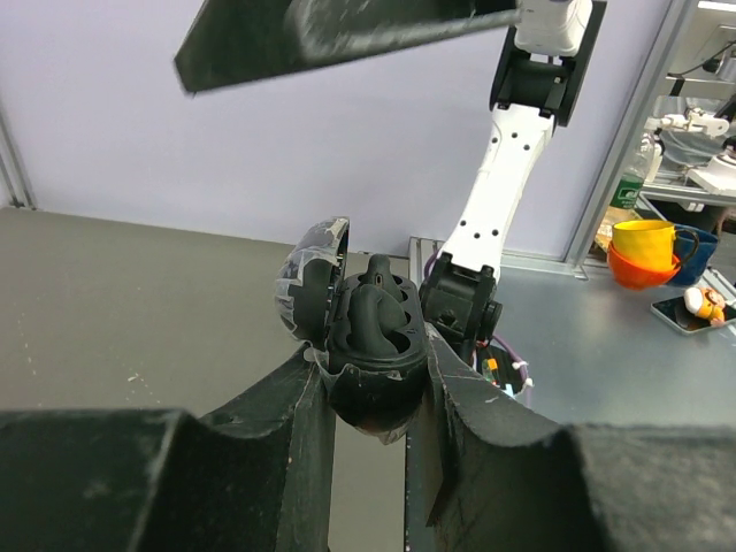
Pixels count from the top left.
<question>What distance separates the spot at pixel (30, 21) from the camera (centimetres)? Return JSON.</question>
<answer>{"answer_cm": 66.5}</answer>
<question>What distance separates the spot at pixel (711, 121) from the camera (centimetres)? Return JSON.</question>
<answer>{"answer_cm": 109.4}</answer>
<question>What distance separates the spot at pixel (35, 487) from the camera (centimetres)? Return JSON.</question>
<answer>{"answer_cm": 3.1}</answer>
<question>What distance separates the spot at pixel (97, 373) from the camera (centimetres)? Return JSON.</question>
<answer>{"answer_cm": 50.2}</answer>
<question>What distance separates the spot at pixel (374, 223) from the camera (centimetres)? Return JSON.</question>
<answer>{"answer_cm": 81.3}</answer>
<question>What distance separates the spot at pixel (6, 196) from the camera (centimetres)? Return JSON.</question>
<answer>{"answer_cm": 80.3}</answer>
